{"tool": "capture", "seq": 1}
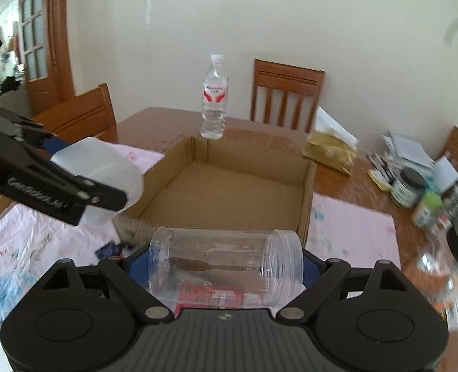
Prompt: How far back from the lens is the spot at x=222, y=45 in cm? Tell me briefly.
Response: Maybe 115.1 cm.

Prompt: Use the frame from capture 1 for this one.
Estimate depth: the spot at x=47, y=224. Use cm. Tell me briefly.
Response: Looks like 32.1 cm.

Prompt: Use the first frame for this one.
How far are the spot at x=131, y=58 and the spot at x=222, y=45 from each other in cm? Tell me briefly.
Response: About 69.0 cm.

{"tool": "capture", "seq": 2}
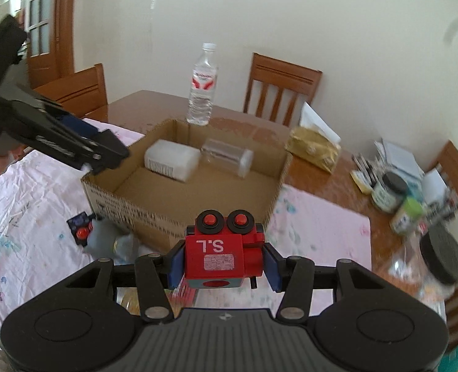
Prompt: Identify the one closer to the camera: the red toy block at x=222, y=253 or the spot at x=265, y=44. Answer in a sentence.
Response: That would be the red toy block at x=222, y=253.

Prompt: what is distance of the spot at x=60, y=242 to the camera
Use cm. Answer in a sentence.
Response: The depth is 26.8 cm.

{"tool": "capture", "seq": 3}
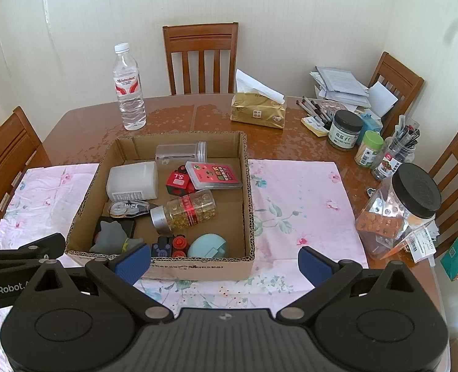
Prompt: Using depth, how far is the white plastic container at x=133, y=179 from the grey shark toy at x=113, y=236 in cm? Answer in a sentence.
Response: My estimate is 10.8 cm.

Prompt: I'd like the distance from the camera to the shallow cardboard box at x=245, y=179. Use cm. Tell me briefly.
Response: About 34.9 cm.

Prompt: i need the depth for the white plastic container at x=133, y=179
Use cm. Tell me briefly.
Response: Estimated at 35.1 cm.

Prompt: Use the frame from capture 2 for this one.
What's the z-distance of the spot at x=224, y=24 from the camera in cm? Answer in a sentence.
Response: I'd estimate 107.6 cm.

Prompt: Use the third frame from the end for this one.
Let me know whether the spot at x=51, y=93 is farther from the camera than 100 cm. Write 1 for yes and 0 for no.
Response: 1

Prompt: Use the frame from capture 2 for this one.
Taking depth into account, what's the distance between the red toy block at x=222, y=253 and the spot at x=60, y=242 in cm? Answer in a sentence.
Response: I'd say 29.2 cm.

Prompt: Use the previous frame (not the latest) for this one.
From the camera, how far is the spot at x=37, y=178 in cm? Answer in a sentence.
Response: The camera is 34.5 cm from the spot at x=37, y=178.

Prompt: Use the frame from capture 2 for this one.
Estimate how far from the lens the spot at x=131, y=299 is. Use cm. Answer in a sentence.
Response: The spot at x=131, y=299 sits about 20.0 cm away.

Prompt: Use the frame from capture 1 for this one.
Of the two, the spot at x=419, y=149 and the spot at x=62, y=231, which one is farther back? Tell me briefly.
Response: The spot at x=419, y=149.

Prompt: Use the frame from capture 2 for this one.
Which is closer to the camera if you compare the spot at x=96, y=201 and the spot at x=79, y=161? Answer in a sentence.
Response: The closer one is the spot at x=79, y=161.

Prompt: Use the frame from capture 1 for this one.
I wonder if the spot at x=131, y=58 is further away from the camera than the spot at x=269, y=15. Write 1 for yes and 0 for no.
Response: 1

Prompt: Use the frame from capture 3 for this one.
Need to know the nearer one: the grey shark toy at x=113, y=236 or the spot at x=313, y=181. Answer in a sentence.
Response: The grey shark toy at x=113, y=236 sits closer.

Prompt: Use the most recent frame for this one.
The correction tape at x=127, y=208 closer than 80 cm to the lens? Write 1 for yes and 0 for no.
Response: 1

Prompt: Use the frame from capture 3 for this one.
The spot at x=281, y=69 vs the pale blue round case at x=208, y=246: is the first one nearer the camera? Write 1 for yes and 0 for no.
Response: 0

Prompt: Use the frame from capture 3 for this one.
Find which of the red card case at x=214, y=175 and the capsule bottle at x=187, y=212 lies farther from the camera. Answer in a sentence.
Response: It would be the red card case.

